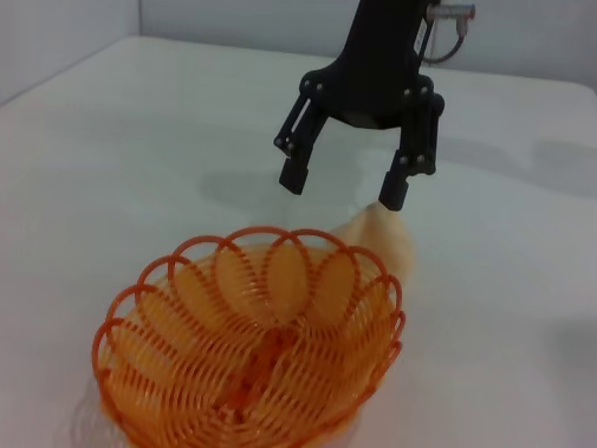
Range to point 467,186? Roughly is fine.

~55 cm

What's the distance from my viewpoint to point 169,357? Roughly is fine.

~33 cm

What's the depth of point 526,440 in this frame? Roughly is fine.

~32 cm

What is the distance between the camera and point 67,408? Roughly is fine.

~31 cm

What's the depth of point 241,435 in this frame? Roughly is fine.

~30 cm

